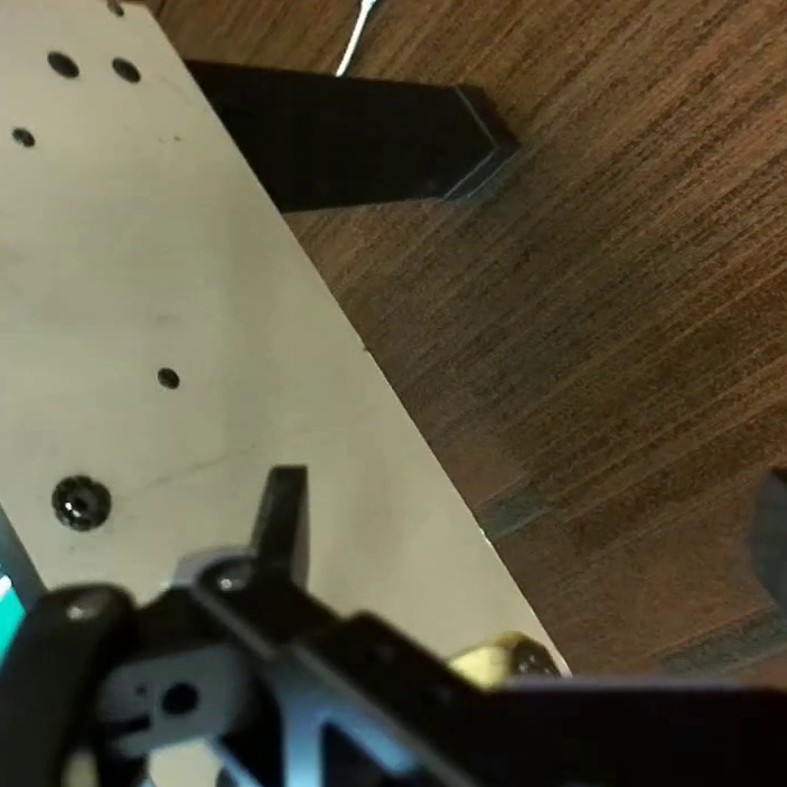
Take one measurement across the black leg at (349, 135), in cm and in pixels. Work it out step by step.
Real size ~ 13.2 cm
Endpoints: (344, 207), (354, 77)
Size in pixels = sqrt((354 - 344)**2 + (207 - 77)**2) = 130 px
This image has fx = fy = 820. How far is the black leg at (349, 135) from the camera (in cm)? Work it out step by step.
Distance = focal length * real size / size in pixels = 820 * 13.2 / 130 = 83.3 cm
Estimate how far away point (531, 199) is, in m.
1.02
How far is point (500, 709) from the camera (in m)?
0.08
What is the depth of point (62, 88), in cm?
51.0
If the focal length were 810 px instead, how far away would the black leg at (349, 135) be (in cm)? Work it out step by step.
Distance = focal length * real size / size in pixels = 810 * 13.2 / 130 = 82.2 cm
